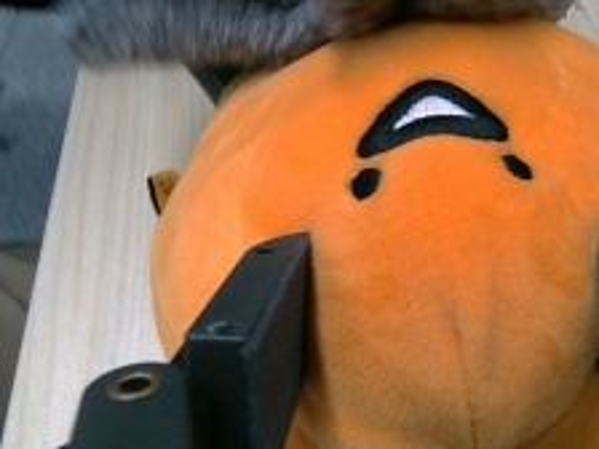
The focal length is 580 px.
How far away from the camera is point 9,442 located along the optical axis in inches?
6.78

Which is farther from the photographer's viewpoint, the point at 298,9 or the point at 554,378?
the point at 298,9

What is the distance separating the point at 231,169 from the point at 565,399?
0.225 ft

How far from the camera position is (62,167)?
0.806ft

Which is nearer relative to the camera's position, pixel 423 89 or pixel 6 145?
pixel 423 89

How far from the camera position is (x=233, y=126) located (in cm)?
12.1

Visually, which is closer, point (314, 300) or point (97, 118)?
point (314, 300)

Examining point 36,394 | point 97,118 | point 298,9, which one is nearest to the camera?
point 298,9

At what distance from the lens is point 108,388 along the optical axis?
0.216ft

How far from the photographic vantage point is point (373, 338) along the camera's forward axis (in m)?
0.08

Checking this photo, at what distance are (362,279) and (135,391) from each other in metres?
0.03

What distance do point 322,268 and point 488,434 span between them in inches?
1.33

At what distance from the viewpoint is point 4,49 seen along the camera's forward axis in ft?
5.00

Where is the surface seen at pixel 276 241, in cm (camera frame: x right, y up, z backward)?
(-0.3, -0.3, -9.1)

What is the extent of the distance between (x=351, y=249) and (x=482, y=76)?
0.04 metres

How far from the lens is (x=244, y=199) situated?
102 millimetres

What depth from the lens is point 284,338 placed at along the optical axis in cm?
7.7

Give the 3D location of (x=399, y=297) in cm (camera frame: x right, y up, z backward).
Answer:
(1.4, -1.1, -8.2)

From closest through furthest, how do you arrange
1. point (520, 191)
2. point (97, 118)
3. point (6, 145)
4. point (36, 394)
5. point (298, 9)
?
point (520, 191), point (298, 9), point (36, 394), point (97, 118), point (6, 145)

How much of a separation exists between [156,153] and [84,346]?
8.8 cm

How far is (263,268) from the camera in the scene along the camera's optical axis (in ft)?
0.27

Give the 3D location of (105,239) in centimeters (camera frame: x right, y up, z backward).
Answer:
(-6.7, -0.5, -21.8)

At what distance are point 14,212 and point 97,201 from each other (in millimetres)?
1031
